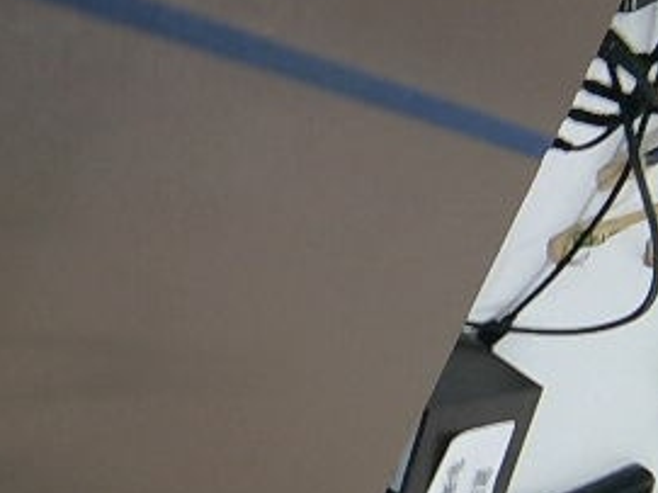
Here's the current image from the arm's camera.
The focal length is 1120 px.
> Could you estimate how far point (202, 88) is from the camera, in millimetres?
The camera sees point (202, 88) at a depth of 351 millimetres.
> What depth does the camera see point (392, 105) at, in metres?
The depth of point (392, 105) is 0.403 metres.
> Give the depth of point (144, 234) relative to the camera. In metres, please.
From where the picture was taken, point (144, 234) is about 0.362 metres away.
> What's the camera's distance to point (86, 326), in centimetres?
Point (86, 326) is at a depth of 36.4 centimetres.
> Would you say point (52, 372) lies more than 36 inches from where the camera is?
no
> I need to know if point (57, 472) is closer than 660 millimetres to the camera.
yes
